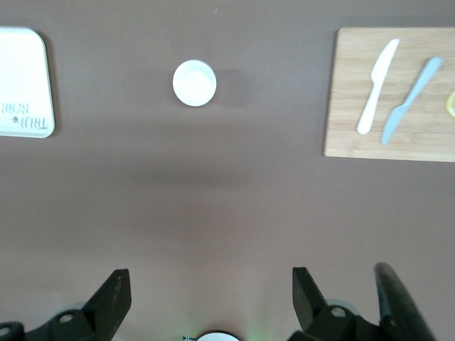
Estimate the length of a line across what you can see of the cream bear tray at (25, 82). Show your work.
Physical span ≈ 22.6 cm
Edges: (27, 28), (27, 137)
Span in pixels = 137 - 28 = 109 px
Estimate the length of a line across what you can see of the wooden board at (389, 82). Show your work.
Physical span ≈ 24.5 cm
Edges: (389, 28), (389, 159)
Span in pixels = 159 - 28 = 131 px
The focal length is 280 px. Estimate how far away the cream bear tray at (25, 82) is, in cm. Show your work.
Distance = focal length × physical span / span in pixels = 280 × 22.6 / 109 = 58.1 cm
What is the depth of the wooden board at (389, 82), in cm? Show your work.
Distance = focal length × physical span / span in pixels = 280 × 24.5 / 131 = 52.4 cm
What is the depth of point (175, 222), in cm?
63.8
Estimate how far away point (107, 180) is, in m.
0.628
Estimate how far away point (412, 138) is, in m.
0.538
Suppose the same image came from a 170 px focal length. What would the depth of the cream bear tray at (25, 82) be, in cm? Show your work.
Distance = focal length × physical span / span in pixels = 170 × 22.6 / 109 = 35.2 cm
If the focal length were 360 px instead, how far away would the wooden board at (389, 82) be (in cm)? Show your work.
Distance = focal length × physical span / span in pixels = 360 × 24.5 / 131 = 67.3 cm
